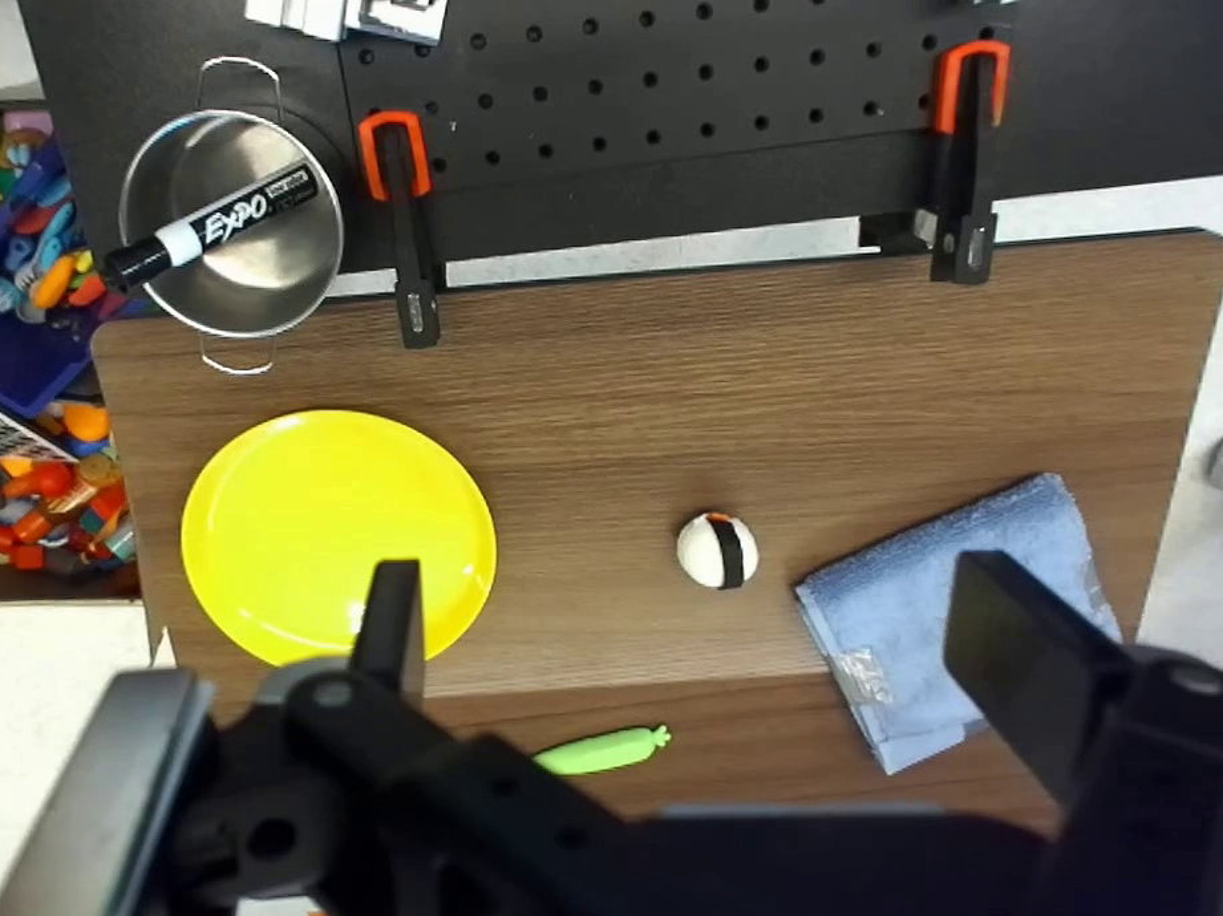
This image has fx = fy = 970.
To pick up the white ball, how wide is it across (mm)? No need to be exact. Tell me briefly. 47 mm, roughly.
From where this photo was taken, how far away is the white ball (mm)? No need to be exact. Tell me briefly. Close to 581 mm.
